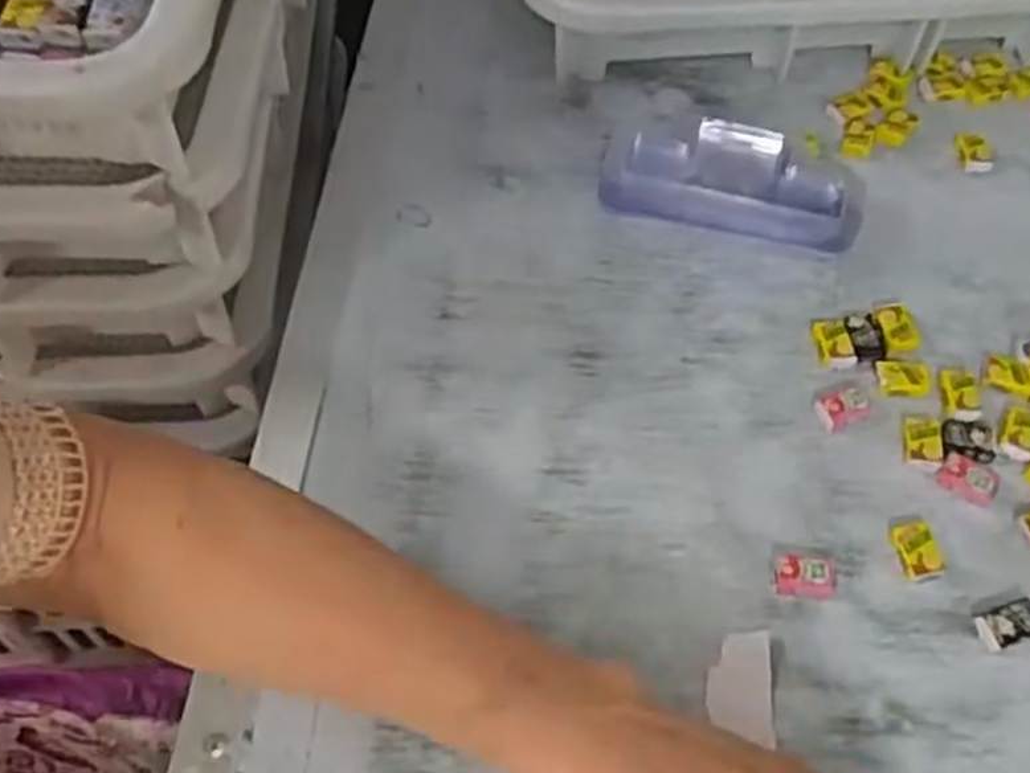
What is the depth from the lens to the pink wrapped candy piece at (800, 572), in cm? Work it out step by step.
Edges: (772, 575), (836, 575)
True span across the view ≈ 2.8 cm
Span in the image = 836 - 772 = 64 px
Focal length ≈ 1000 px
Distance = focal length × true span / span in the image = 1000 × 2.8 / 64 = 43.8 cm
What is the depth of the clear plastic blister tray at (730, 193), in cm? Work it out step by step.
Edges: (605, 153), (862, 203)
True span across the view ≈ 14.7 cm
Span in the image = √((862 - 605)² + (203 - 153)²) = 262 px
Distance = focal length × true span / span in the image = 1000 × 14.7 / 262 = 56.1 cm
